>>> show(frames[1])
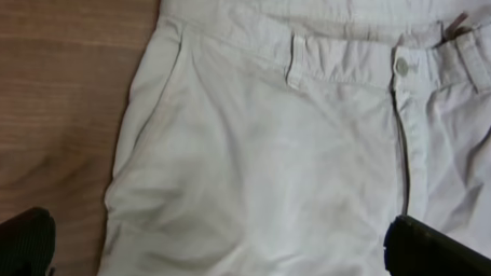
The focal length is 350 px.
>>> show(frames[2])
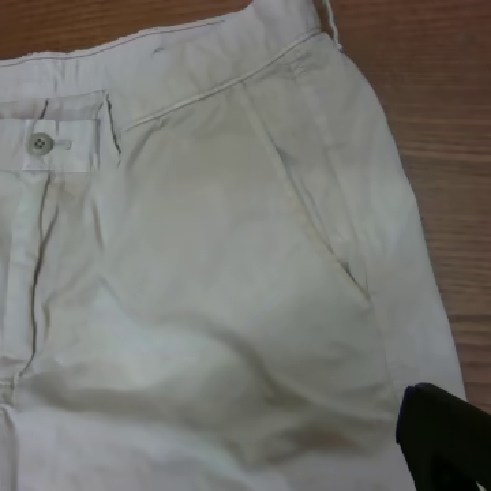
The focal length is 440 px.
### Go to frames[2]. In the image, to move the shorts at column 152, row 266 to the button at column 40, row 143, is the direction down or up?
up

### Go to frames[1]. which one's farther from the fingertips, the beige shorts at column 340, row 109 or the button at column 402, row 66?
the button

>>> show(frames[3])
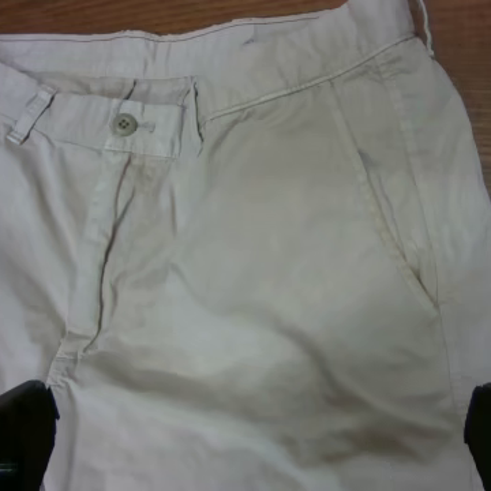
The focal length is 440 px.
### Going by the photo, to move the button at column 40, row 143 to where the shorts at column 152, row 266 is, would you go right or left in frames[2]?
right

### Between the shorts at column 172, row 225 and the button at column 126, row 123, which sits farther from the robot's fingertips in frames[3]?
the button

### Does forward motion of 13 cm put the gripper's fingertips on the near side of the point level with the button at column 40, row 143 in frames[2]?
yes

